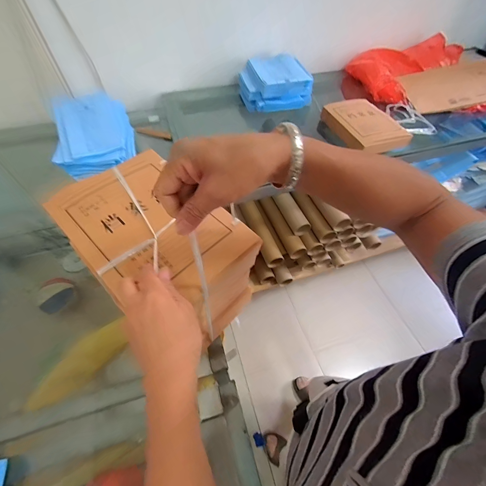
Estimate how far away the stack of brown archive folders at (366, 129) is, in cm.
103.0
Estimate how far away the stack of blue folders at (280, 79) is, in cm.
120.9
